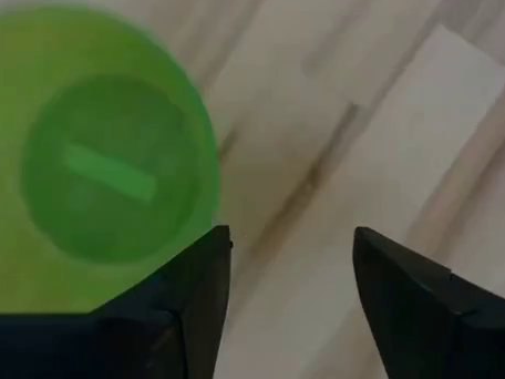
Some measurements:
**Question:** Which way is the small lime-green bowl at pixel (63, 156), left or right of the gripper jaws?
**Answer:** left

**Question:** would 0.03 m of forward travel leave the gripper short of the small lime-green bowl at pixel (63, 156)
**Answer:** yes

